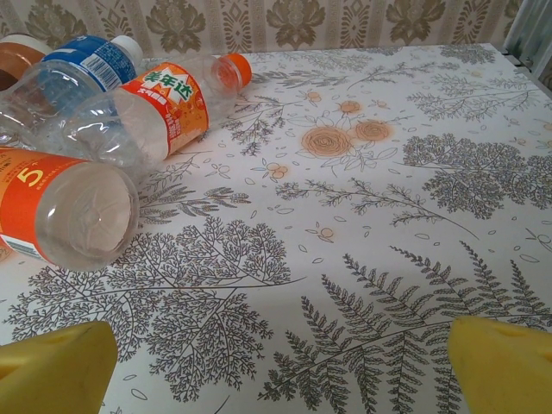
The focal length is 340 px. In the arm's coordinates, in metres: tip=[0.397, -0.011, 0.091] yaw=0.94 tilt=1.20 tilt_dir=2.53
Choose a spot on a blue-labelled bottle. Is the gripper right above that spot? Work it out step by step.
Blue-labelled bottle: pixel (86, 60)
Spot straight below the gripper: (287, 406)
Gap right in the image ≈ -0.147 m
Gap up in the image ≈ 0.218 m
Image right, in the arm's axes = (cos(yaw), sin(yaw)) = (cos(0.94), sin(0.94)) = (0.590, 0.808)
Image up, in the arm's axes = (-sin(yaw), cos(yaw)) = (-0.808, 0.590)
Move = gap right · image right + gap up · image up = -0.147 · (0.590, 0.808) + 0.218 · (-0.808, 0.590) = (-0.263, 0.010) m
Target = tip + move = (0.397, -0.011) + (-0.263, 0.010) = (0.134, -0.001) m
Length of the move = √((-0.263)² + 0.010²) = 0.263 m
Lined up (within 0.02 m)? 0.263 ≥ 0.02, so no
